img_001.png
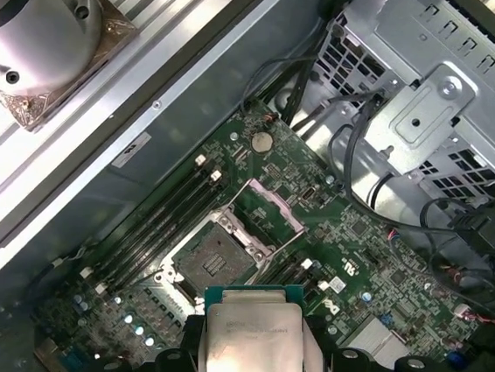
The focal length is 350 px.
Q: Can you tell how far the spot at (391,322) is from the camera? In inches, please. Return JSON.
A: {"result_in": 12.7}
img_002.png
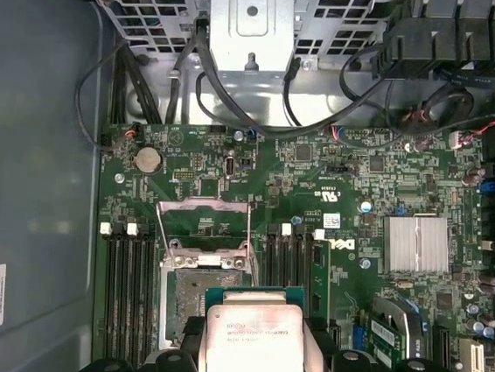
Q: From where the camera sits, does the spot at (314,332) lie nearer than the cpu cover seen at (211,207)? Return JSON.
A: {"result": true}
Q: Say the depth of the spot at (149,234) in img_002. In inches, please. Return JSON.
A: {"result_in": 10.4}
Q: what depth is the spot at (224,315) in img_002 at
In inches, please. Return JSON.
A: {"result_in": 6.0}
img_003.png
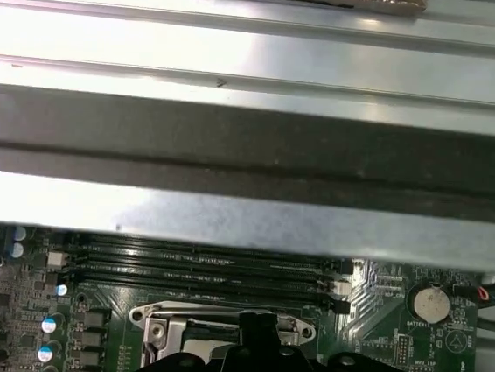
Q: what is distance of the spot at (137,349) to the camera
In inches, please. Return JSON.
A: {"result_in": 7.3}
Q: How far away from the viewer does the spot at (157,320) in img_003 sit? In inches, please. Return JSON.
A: {"result_in": 7.2}
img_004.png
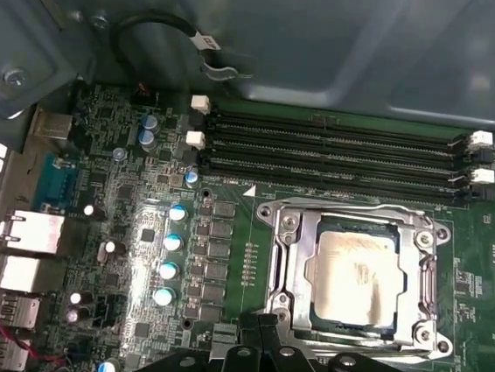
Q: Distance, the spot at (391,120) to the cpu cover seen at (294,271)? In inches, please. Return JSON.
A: {"result_in": 4.0}
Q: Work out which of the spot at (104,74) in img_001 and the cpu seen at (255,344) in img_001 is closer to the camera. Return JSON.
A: {"result": "cpu seen at (255,344) in img_001"}
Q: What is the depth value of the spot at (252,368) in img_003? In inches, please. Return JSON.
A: {"result_in": 3.9}
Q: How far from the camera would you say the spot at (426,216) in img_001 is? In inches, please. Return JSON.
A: {"result_in": 13.7}
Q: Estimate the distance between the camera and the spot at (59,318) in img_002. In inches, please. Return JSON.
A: {"result_in": 8.6}
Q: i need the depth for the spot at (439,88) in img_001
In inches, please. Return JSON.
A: {"result_in": 10.3}
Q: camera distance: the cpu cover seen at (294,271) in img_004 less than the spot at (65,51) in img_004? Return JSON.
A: {"result": false}
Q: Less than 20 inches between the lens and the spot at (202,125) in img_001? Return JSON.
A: {"result": true}
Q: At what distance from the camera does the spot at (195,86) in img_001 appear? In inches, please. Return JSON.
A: {"result_in": 8.1}
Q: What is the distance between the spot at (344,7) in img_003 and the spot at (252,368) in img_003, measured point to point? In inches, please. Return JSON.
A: {"result_in": 9.0}
